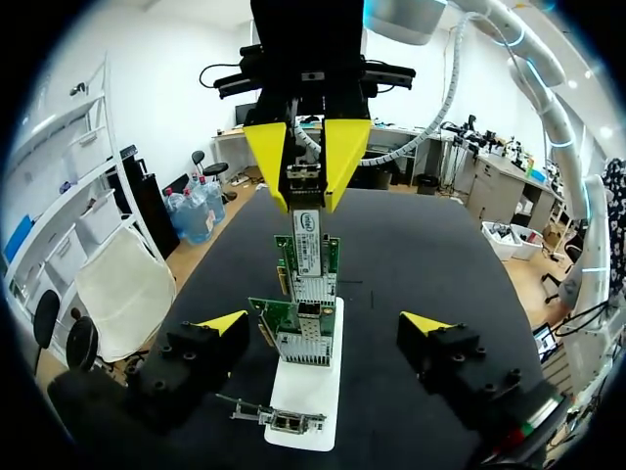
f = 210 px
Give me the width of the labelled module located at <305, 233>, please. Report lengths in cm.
1.4 centimetres.

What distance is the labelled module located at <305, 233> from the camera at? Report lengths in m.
0.112 metres.

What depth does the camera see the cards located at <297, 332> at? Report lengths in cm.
16.4 centimetres.

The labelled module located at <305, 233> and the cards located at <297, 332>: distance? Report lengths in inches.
3.9 inches.

